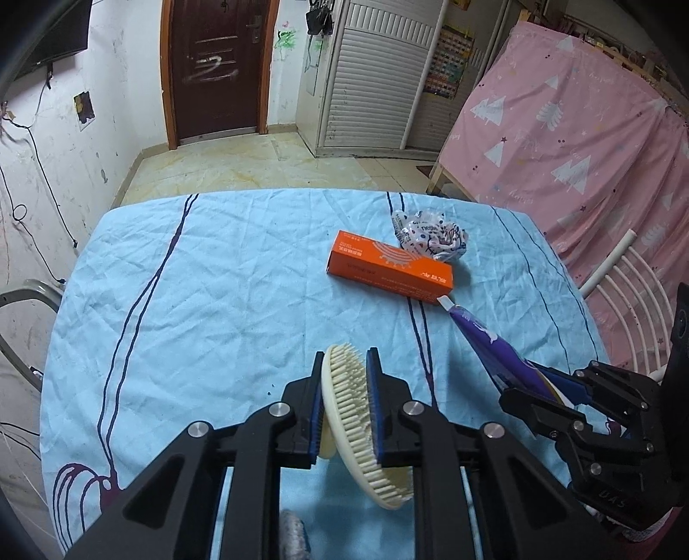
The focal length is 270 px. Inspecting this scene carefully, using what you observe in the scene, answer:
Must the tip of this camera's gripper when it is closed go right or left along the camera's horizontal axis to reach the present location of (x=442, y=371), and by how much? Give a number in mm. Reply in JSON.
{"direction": "right", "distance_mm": 66}

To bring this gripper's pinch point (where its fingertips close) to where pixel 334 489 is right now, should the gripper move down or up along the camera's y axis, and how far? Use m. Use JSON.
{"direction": "down", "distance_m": 0.068}

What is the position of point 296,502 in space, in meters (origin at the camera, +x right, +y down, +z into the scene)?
(-0.026, 0.107, 0.102)

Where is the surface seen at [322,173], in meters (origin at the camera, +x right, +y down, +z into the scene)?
(-0.159, -0.821, 1.672)

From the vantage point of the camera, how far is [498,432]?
6.1 centimetres

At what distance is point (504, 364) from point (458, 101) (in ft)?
8.23

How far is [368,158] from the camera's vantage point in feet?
6.32

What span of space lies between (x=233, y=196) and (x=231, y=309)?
129 mm

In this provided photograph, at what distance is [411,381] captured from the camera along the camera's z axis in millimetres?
158

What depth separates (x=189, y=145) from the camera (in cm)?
172.5

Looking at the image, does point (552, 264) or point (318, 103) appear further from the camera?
point (318, 103)

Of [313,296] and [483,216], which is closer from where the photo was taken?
[313,296]

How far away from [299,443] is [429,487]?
1.56 inches

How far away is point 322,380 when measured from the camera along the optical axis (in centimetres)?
9.1

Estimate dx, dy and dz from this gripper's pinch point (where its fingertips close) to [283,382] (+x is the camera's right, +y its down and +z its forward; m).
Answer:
(-0.036, 0.016, 0.014)

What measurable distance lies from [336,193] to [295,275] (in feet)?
0.38

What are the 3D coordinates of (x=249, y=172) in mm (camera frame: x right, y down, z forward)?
(-651, -815, 1562)

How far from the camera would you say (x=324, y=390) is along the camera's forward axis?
8.8 cm

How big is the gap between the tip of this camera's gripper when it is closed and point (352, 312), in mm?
56

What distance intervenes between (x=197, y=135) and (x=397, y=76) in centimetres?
171.7

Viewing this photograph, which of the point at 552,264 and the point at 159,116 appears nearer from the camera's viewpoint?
the point at 552,264

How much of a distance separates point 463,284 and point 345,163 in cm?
186.5

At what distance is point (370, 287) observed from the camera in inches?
7.74

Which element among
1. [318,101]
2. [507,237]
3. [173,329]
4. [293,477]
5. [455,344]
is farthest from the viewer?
[318,101]

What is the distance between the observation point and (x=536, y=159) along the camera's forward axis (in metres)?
0.97

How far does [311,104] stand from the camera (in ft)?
5.23

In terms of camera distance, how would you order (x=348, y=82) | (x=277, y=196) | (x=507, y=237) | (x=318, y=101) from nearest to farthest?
1. (x=277, y=196)
2. (x=507, y=237)
3. (x=348, y=82)
4. (x=318, y=101)
